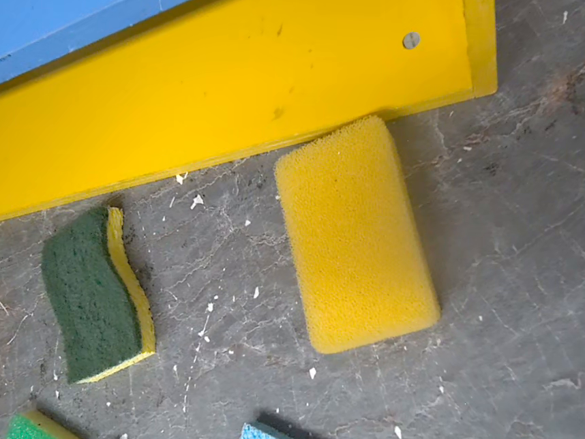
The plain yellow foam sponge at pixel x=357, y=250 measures 7.0cm across.
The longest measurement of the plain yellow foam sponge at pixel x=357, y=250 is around 11.2cm.
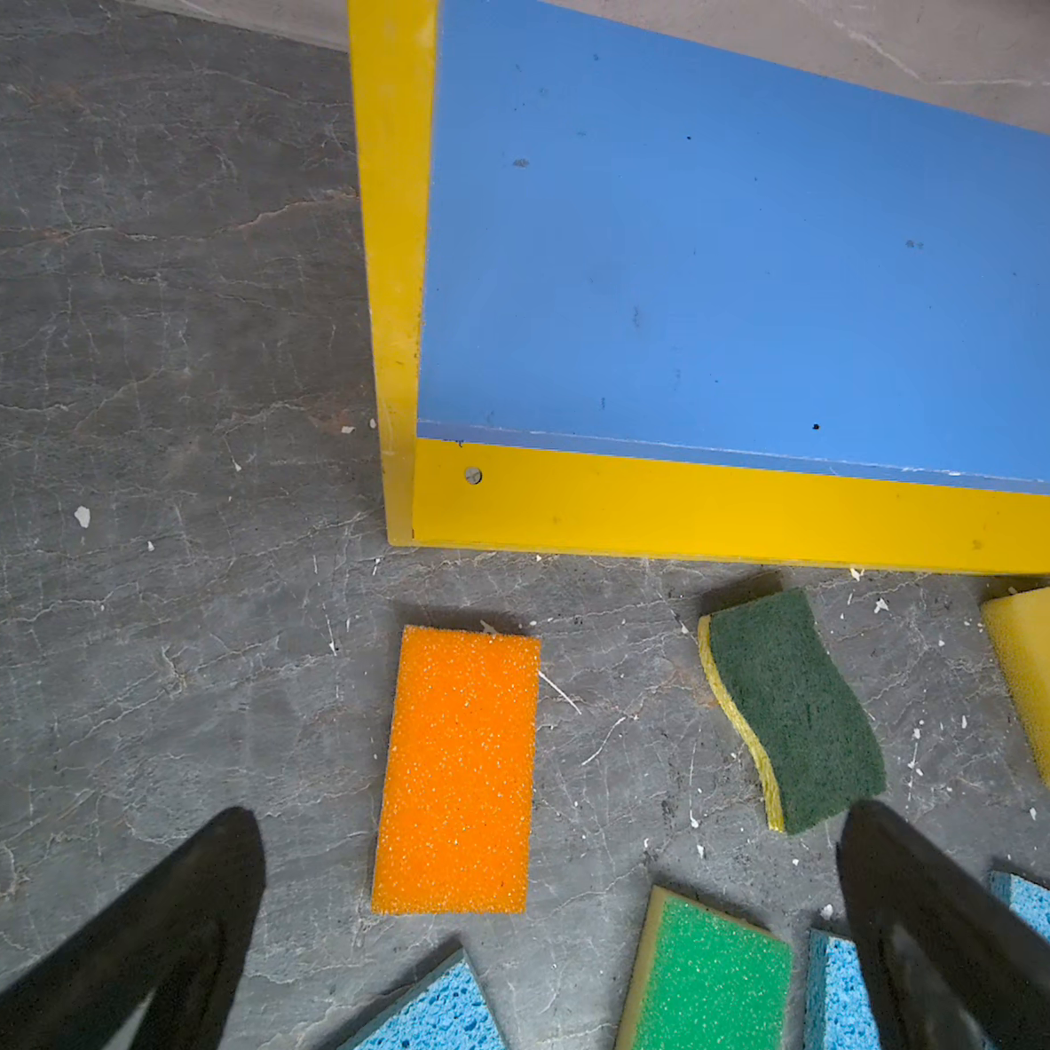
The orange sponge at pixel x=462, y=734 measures 6.7cm across.
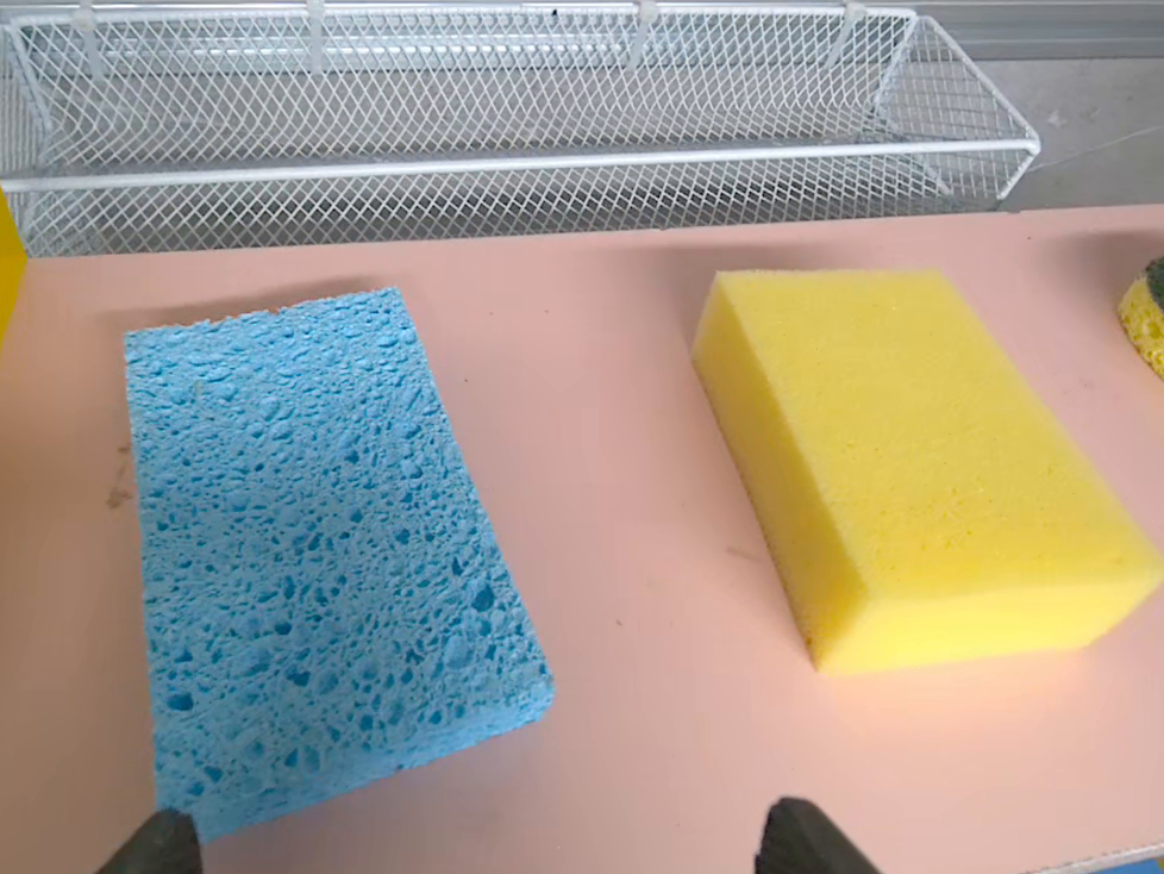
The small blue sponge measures 7.2cm across.
